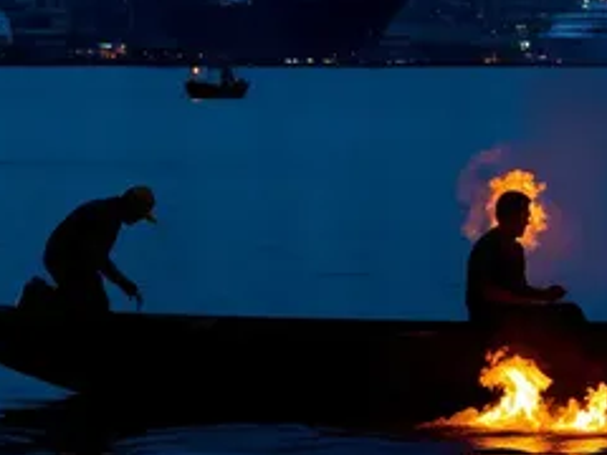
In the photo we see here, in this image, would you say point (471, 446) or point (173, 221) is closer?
point (471, 446)

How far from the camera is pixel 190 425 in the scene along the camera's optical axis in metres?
27.5

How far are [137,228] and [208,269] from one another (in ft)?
40.9

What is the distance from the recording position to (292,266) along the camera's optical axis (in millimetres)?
53918

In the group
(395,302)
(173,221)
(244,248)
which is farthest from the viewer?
(173,221)

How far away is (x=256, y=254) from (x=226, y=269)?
395cm

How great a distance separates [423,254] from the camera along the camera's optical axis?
56.1 m

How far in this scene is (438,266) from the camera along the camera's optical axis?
173 feet

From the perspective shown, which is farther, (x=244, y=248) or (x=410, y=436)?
(x=244, y=248)

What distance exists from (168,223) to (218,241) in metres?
7.12

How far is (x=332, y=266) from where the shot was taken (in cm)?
5359

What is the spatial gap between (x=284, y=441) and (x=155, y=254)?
103 feet

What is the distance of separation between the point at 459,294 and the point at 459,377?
19.7 m

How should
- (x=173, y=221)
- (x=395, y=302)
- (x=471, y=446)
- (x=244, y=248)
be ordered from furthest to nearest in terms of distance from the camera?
(x=173, y=221) → (x=244, y=248) → (x=395, y=302) → (x=471, y=446)

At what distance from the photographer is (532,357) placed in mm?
26424

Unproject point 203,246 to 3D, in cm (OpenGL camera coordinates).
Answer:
(-204, -39, -6005)

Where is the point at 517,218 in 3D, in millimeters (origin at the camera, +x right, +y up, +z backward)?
(1846, 75, -25204)

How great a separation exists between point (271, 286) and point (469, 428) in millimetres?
22689

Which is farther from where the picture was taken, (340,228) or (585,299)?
(340,228)

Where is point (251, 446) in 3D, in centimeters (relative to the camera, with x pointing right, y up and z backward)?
(-46, -195, -2621)

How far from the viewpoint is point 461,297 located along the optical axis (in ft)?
151

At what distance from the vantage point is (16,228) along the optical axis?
64841 mm

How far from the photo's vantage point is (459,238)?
6069 centimetres
